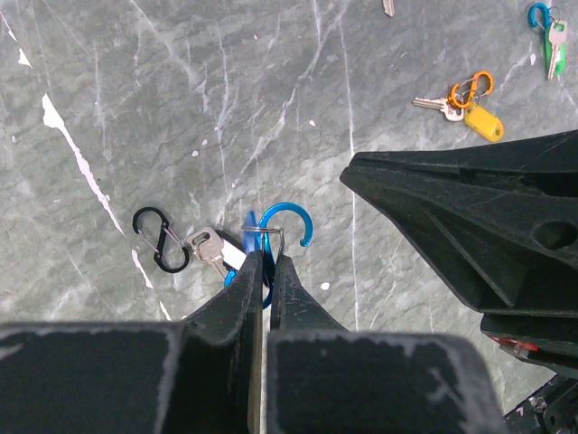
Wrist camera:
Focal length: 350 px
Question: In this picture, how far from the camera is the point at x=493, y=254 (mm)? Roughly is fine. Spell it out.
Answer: One hundred twenty-seven millimetres.

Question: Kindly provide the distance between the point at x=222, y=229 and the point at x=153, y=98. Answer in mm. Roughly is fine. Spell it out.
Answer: One hundred three millimetres.

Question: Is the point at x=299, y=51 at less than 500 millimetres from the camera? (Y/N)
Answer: Y.

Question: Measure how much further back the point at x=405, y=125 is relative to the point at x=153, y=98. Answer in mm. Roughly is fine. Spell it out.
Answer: Sixty millimetres.

